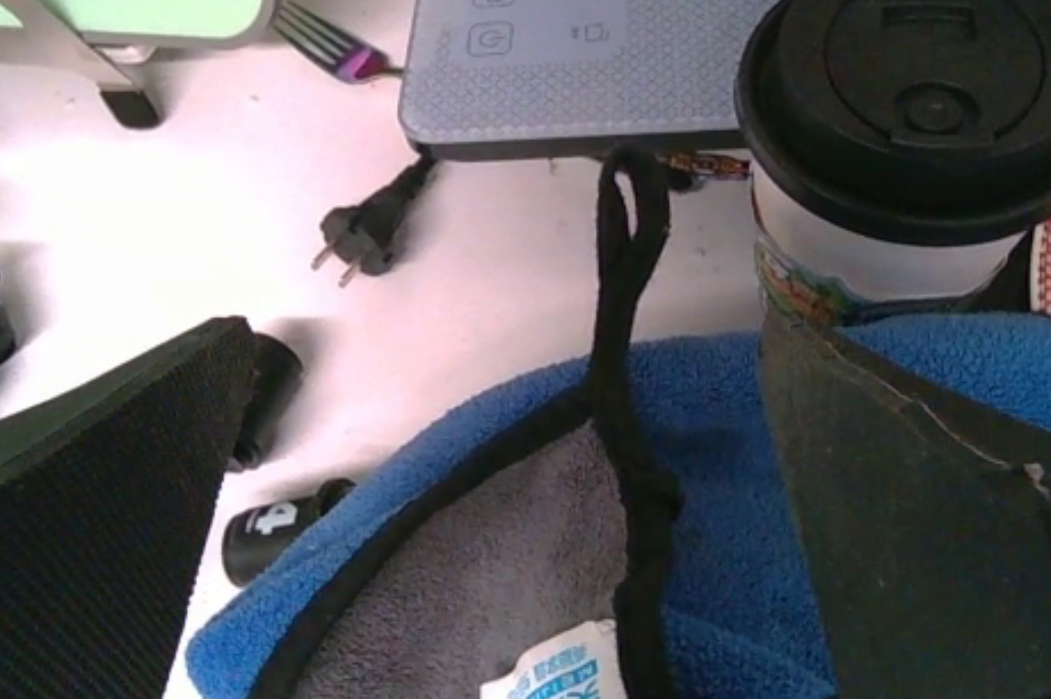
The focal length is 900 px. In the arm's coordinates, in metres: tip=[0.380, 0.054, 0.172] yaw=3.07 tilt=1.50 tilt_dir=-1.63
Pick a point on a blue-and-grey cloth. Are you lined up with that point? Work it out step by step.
Blue-and-grey cloth: pixel (499, 592)
Spot straight below the gripper: (537, 492)
Offset right in the image ≈ -0.009 m
Offset up in the image ≈ -0.023 m
Image right, in the arm's axes = (cos(yaw), sin(yaw)) = (cos(3.07), sin(3.07)) = (-0.997, 0.072)
Image up, in the arm's axes = (-sin(yaw), cos(yaw)) = (-0.072, -0.997)
Move = offset right × image right + offset up × image up = -0.009 × (-0.997, 0.072) + (-0.023) × (-0.072, -0.997) = (0.011, 0.022) m
New position = tip + move = (0.380, 0.054) + (0.011, 0.022) = (0.391, 0.076) m
Distance to move = √(0.011² + 0.022²) = 0.025 m
Lined up (within 0.02 m)? 0.025 ≥ 0.02, so no
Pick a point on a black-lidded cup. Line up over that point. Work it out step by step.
Black-lidded cup: pixel (921, 124)
Spot straight below the gripper: (537, 492)
Offset right in the image ≈ 0.096 m
Offset up in the image ≈ 0.066 m
Image right, in the arm's axes = (cos(yaw), sin(yaw)) = (cos(3.07), sin(3.07)) = (-0.997, 0.072)
Image up, in the arm's axes = (-sin(yaw), cos(yaw)) = (-0.072, -0.997)
Move = offset right × image right + offset up × image up = 0.096 × (-0.997, 0.072) + 0.066 × (-0.072, -0.997) = (-0.100, -0.059) m
New position = tip + move = (0.380, 0.054) + (-0.100, -0.059) = (0.280, -0.005) m
Distance to move = √((-0.100)² + (-0.059)²) = 0.116 m
Lined up already (within 0.02 m)? 0.116 ≥ 0.02, so no
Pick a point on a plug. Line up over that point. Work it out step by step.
Plug: pixel (366, 227)
Spot straight below the gripper: (537, 492)
Offset right in the image ≈ -0.071 m
Offset up in the image ≈ 0.125 m
Image right, in the arm's axes = (cos(yaw), sin(yaw)) = (cos(3.07), sin(3.07)) = (-0.997, 0.072)
Image up, in the arm's axes = (-sin(yaw), cos(yaw)) = (-0.072, -0.997)
Move = offset right × image right + offset up × image up = -0.071 × (-0.997, 0.072) + 0.125 × (-0.072, -0.997) = (0.062, -0.130) m
New position = tip + move = (0.380, 0.054) + (0.062, -0.130) = (0.442, -0.076) m
Distance to move = √(0.062² + (-0.130)²) = 0.144 m
Lined up already (within 0.02 m)? 0.144 ≥ 0.02, so no
